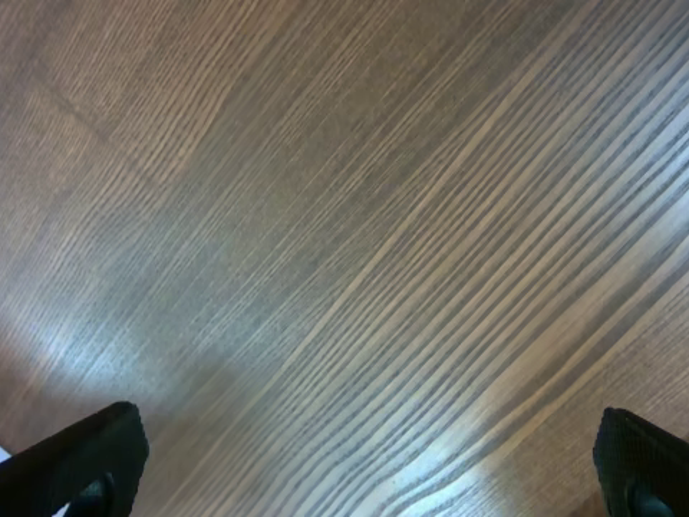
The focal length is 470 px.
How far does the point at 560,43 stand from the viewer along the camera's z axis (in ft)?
0.769

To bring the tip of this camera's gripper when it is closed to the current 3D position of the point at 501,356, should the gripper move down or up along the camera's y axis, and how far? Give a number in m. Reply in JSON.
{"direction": "down", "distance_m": 0.025}

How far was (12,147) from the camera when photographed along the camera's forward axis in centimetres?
29.3

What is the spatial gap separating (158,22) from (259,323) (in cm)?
18.2

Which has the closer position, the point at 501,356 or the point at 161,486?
the point at 501,356

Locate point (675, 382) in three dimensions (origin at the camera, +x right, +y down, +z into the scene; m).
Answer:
(0.198, 0.074, 0.266)

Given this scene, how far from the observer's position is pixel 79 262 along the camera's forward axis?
0.304 m

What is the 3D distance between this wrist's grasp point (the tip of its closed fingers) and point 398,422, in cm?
21.8

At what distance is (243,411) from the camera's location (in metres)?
0.312

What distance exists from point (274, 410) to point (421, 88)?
0.219 meters

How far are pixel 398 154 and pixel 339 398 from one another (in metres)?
0.157

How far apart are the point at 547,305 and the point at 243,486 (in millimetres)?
238

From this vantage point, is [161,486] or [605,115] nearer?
[605,115]

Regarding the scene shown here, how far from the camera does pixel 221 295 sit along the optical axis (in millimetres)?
295

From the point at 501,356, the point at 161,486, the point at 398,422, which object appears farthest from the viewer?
the point at 161,486

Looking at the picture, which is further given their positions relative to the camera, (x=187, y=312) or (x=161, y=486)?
(x=161, y=486)

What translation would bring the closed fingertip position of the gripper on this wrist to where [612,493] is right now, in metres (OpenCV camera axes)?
(0.047, 0.011, -0.009)

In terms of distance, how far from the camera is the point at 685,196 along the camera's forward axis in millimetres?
242

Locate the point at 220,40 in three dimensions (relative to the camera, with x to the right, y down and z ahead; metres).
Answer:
(-0.068, -0.120, 0.259)

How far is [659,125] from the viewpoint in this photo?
236 mm

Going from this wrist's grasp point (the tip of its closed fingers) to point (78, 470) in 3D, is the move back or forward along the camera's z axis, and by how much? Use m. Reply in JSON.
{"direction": "back", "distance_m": 0.019}

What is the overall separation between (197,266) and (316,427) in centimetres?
12.9

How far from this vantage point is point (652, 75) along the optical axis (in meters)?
0.231

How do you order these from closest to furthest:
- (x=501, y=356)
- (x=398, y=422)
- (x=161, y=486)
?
(x=501, y=356), (x=398, y=422), (x=161, y=486)

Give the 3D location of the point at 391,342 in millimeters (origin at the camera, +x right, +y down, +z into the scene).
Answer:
(29, 52, 286)

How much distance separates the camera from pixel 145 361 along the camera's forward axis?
1.030ft

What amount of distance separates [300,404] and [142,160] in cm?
18.0
